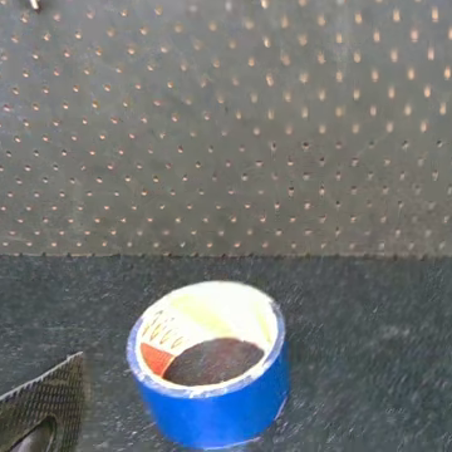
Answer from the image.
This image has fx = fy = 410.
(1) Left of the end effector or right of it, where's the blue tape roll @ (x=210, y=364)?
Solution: left
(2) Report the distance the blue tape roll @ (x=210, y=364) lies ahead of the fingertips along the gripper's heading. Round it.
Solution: 13 centimeters
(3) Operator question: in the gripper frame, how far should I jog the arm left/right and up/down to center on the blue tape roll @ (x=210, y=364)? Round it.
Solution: left by 5 centimeters and down by 14 centimeters
